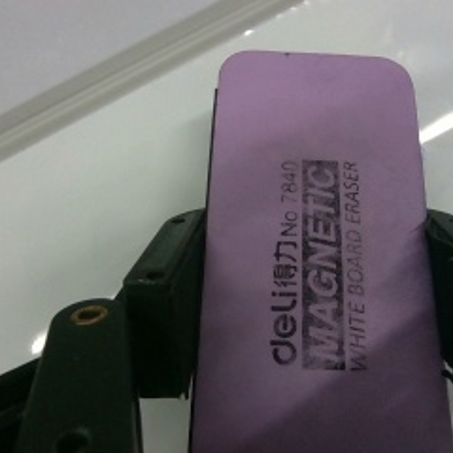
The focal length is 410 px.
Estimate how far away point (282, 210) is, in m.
0.086
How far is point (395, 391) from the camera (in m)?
0.076
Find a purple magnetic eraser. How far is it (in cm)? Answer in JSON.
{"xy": [319, 382], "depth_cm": 7.6}
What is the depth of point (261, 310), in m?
0.080
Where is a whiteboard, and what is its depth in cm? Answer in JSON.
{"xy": [21, 244], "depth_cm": 13.4}
